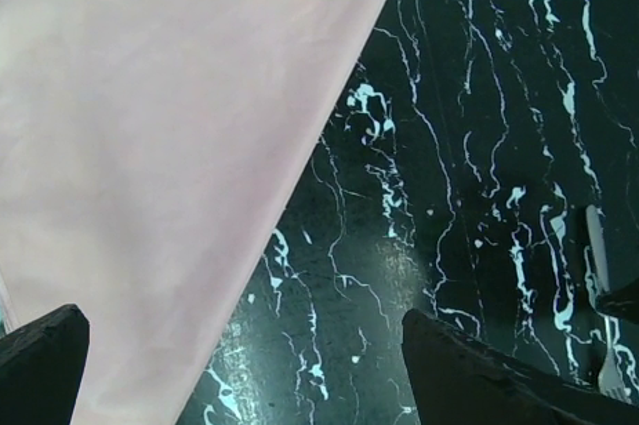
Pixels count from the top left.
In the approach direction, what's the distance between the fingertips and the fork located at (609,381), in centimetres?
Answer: 12.6 centimetres
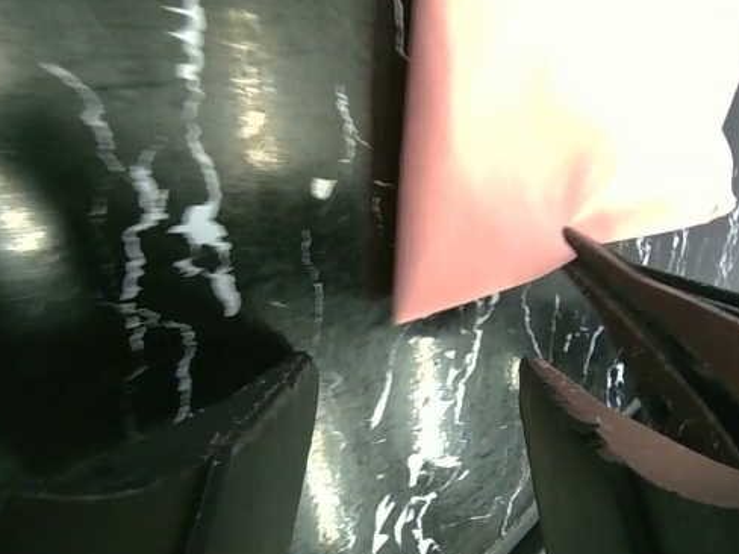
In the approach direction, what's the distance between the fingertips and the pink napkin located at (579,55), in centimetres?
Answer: 9.8 centimetres
